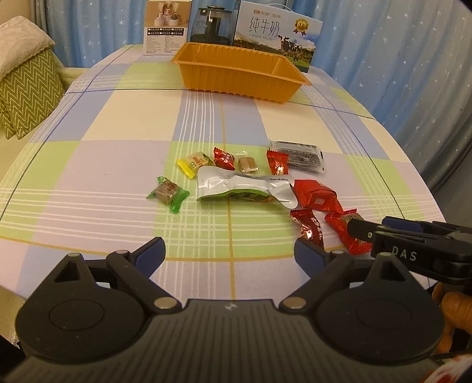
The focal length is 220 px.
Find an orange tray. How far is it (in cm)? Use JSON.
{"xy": [209, 67], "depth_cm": 35.4}
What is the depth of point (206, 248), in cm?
20.6
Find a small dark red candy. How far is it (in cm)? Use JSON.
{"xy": [223, 160], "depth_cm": 26.4}
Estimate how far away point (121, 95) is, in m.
0.369
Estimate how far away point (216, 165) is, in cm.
26.7
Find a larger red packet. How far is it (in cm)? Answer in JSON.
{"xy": [312, 194], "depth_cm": 24.4}
